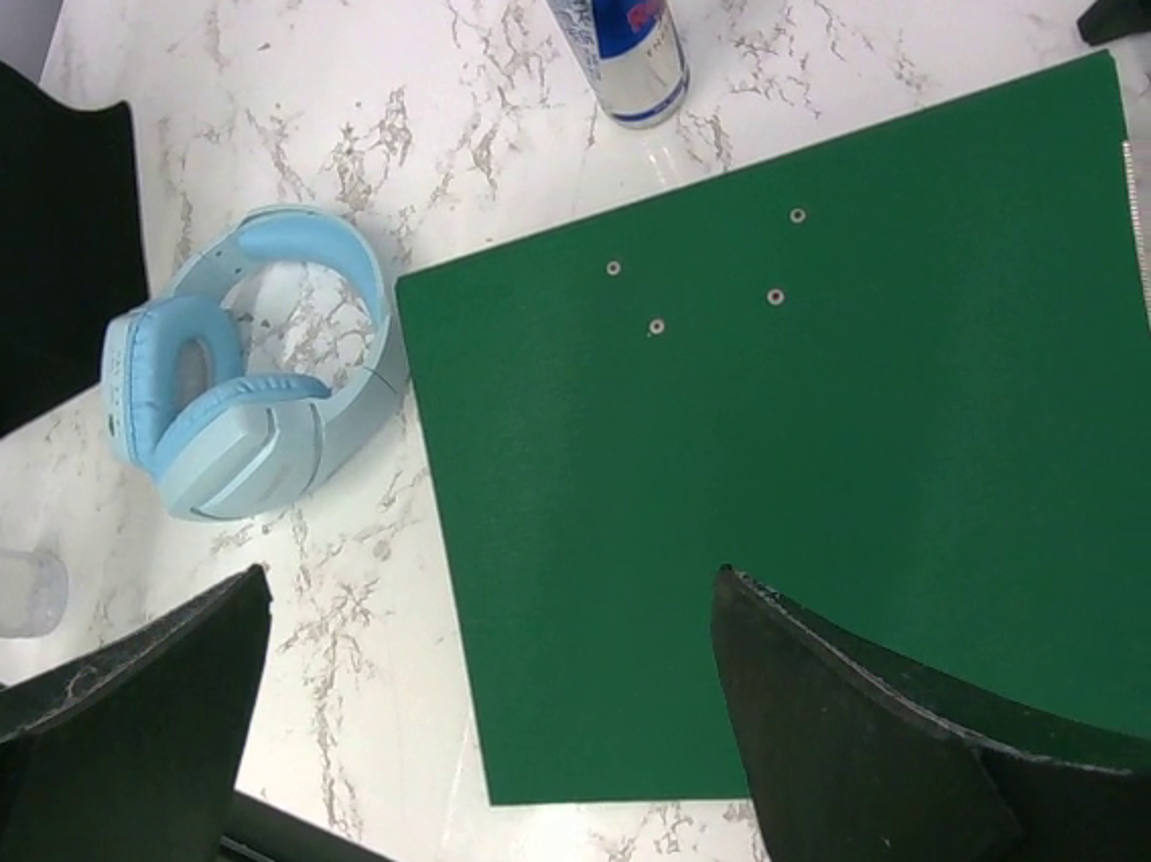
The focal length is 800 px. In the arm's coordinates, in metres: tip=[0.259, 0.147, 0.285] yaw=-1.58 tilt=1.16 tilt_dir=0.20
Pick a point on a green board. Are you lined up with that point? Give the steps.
Green board: pixel (910, 443)
Spot straight below the gripper: (739, 644)
Error right in the image ~ 0.084 m
Error up in the image ~ 0.078 m
Image right, in the arm's axes = (cos(yaw), sin(yaw)) = (cos(-1.58), sin(-1.58)) = (-0.009, -1.000)
Image up, in the arm's axes = (-sin(yaw), cos(yaw)) = (1.000, -0.009)
Move = error right * image right + error up * image up = 0.084 * (-0.009, -1.000) + 0.078 * (1.000, -0.009) = (0.077, -0.085) m
New position = tip + move = (0.259, 0.147) + (0.077, -0.085) = (0.336, 0.062) m
Length of the move = sqrt(0.077**2 + (-0.085)**2) = 0.115 m
Lined up (within 0.02 m)? 0.115 >= 0.02, so no
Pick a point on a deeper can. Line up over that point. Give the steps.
Deeper can: pixel (620, 33)
Spot straight below the gripper: (739, 644)
Error right in the image ~ -0.018 m
Error up in the image ~ 0.292 m
Image right, in the arm's axes = (cos(yaw), sin(yaw)) = (cos(-1.58), sin(-1.58)) = (-0.009, -1.000)
Image up, in the arm's axes = (-sin(yaw), cos(yaw)) = (1.000, -0.009)
Move = error right * image right + error up * image up = -0.018 * (-0.009, -1.000) + 0.292 * (1.000, -0.009) = (0.292, 0.015) m
New position = tip + move = (0.259, 0.147) + (0.292, 0.015) = (0.551, 0.162) m
Length of the move = sqrt(0.292**2 + 0.015**2) = 0.292 m
Already lined up (within 0.02 m)? 0.292 >= 0.02, so no
